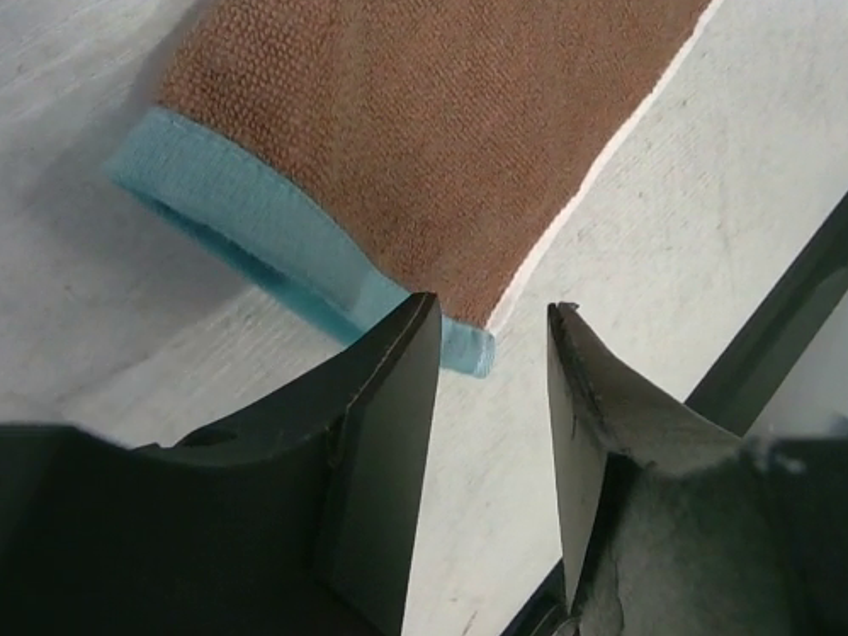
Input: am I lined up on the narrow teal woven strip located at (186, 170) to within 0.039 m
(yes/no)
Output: no
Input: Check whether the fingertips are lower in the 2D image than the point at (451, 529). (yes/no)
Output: no
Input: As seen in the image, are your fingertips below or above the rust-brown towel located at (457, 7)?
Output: below
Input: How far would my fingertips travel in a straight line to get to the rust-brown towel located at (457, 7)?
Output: ~0.077 m
